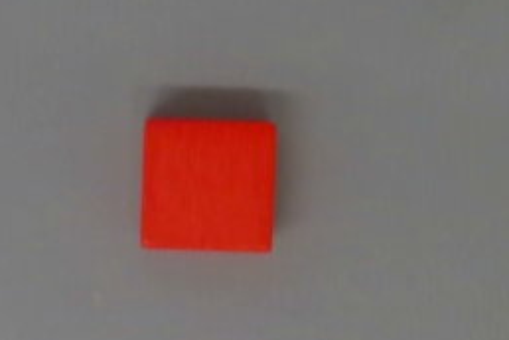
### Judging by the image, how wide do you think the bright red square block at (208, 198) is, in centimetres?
4.3 cm

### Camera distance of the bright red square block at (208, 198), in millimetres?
401 mm

